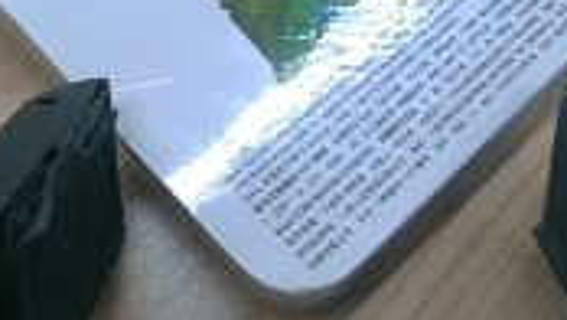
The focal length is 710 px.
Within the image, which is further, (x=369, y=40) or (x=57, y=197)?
(x=369, y=40)

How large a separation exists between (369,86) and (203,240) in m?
0.035

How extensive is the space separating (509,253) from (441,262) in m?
0.011

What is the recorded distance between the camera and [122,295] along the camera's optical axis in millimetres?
103

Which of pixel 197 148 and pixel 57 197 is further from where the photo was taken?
pixel 197 148

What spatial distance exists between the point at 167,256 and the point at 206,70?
2.9 cm

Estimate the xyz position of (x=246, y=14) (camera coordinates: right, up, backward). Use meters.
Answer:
(-0.006, 0.024, -0.115)

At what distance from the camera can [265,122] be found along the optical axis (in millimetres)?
108

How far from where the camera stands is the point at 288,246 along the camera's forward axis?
100 mm

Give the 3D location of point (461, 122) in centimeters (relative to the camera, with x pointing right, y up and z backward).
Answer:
(2.7, 0.6, -10.9)

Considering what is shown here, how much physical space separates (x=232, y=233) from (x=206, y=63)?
0.091ft

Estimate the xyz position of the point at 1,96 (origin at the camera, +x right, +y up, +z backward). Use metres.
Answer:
(-0.045, 0.010, -0.114)

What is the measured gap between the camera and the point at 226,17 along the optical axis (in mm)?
114

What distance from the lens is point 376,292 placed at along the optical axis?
10.7cm

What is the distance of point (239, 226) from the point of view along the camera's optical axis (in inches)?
3.99

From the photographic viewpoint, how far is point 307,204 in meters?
0.103

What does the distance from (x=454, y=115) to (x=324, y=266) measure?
32 mm

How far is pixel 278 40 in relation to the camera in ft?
0.371

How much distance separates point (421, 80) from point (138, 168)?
0.046 meters

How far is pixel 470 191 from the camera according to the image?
115mm
